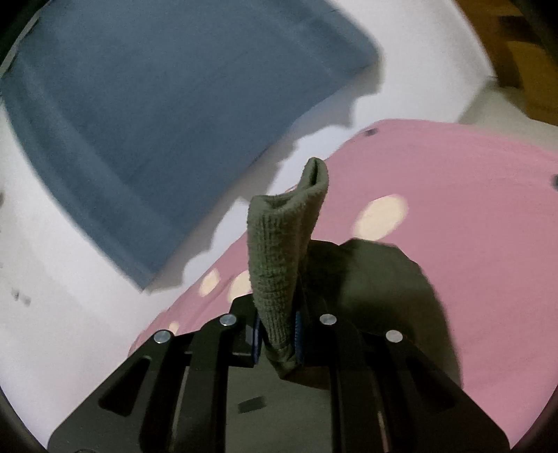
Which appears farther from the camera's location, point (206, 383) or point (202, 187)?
point (202, 187)

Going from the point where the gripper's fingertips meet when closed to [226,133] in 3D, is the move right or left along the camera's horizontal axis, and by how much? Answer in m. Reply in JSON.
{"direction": "left", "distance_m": 0.179}

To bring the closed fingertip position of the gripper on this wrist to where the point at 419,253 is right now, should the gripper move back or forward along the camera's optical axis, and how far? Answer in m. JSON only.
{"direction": "forward", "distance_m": 0.136}

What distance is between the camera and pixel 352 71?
595mm

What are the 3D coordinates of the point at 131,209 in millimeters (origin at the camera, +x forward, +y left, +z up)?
(679, 568, 59)

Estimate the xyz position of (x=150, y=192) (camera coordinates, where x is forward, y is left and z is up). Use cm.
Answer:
(68.0, 47.3, 11.9)

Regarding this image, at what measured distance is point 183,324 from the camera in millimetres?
662

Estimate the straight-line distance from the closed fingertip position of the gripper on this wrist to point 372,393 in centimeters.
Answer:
9.0

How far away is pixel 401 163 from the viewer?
0.427m

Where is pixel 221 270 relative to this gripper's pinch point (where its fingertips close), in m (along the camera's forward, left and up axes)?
(0.579, 0.202, -0.117)

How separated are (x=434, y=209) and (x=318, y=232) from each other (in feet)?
0.862

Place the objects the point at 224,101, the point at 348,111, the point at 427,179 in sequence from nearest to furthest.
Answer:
the point at 427,179
the point at 224,101
the point at 348,111

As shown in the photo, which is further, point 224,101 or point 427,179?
point 224,101

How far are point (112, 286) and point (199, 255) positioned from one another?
1.974ft

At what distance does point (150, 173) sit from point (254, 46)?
0.575m

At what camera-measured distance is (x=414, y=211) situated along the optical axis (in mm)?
319

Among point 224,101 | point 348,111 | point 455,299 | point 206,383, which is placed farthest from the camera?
point 348,111

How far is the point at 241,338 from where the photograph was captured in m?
0.075

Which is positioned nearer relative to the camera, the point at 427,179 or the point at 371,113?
the point at 427,179

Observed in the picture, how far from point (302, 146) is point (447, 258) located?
2.200ft

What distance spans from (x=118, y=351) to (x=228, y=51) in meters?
1.750

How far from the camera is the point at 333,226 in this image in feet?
1.523

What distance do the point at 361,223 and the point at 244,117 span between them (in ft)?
1.682

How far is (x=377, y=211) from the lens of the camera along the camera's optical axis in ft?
1.288

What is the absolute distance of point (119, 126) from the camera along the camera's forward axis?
0.572 meters

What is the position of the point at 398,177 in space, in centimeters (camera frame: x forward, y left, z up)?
(40.4, -25.0, 10.1)

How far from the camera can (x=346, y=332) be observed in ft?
0.234
